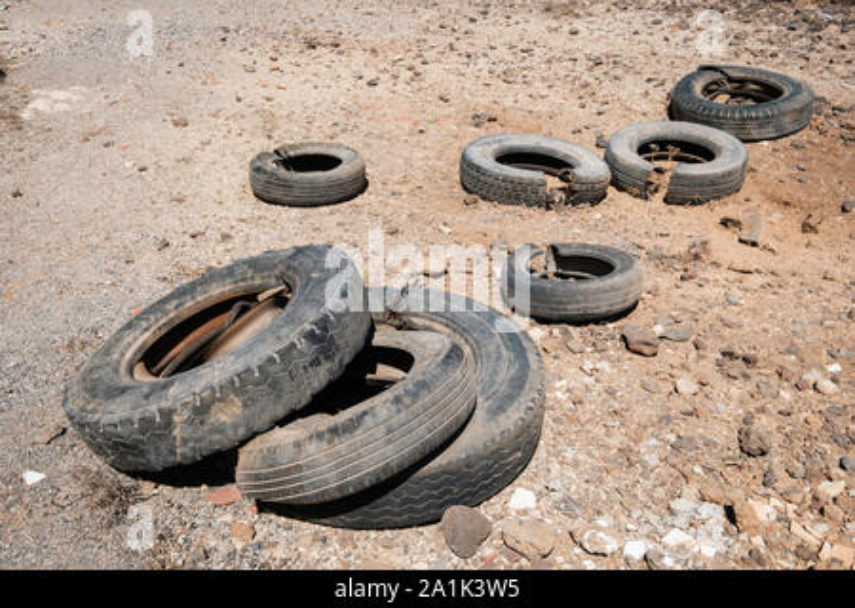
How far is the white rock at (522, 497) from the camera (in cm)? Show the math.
Endpoints: (508, 500), (536, 500)
Real size ≈ 15.8 cm
Apparent size = 536 - 508 = 28 px
Focal length ≈ 580 px
Depth = focal length · real size / apparent size = 580 · 15.8 / 28 = 327.3 cm
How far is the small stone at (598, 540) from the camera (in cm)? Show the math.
Endpoints: (570, 532), (619, 549)
Real size ≈ 27.0 cm
Apparent size = √((619 - 570)² + (549 - 532)²) = 52 px
Depth = focal length · real size / apparent size = 580 · 27.0 / 52 = 301.2 cm
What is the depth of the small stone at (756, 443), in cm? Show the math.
Endpoints: (737, 441), (770, 441)
Real size ≈ 19.8 cm
Apparent size = 770 - 737 = 33 px
Depth = focal length · real size / apparent size = 580 · 19.8 / 33 = 348.0 cm
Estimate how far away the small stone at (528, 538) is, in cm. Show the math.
Endpoints: (501, 538), (556, 538)
Real size ≈ 28.4 cm
Apparent size = 556 - 501 = 55 px
Depth = focal length · real size / apparent size = 580 · 28.4 / 55 = 299.5 cm
